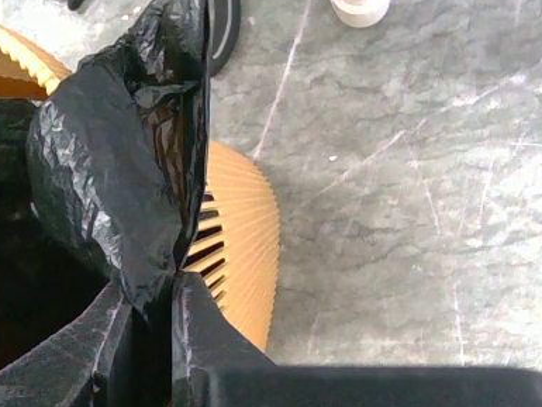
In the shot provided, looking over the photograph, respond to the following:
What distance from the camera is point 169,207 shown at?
12.5 centimetres

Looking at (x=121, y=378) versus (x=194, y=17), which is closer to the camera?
(x=121, y=378)

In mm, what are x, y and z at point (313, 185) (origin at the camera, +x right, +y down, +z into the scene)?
(26, -12, 414)

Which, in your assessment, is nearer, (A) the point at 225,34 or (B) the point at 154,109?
(B) the point at 154,109

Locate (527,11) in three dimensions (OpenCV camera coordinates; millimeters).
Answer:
(151, -114, 388)

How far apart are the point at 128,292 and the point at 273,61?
1.063 ft

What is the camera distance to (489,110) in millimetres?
394

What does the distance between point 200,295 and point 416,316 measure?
310 mm

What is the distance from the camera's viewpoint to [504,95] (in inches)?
15.44

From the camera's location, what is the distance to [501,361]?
0.40 m

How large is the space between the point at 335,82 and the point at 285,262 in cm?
12.4

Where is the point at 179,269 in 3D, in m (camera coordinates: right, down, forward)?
(-0.020, 0.014, 0.128)

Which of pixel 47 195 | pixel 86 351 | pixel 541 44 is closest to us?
pixel 86 351

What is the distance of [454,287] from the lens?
402 millimetres

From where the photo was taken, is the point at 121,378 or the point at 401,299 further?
the point at 401,299

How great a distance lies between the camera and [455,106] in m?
0.40

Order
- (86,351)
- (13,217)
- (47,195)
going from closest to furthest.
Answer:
(86,351)
(47,195)
(13,217)

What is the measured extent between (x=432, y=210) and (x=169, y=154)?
0.29 m

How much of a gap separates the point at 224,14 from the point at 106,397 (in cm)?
35.9

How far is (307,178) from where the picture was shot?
0.41m

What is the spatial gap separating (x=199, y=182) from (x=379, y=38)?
0.29m

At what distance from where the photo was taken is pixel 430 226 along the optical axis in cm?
40.3

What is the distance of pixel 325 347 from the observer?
0.42 meters
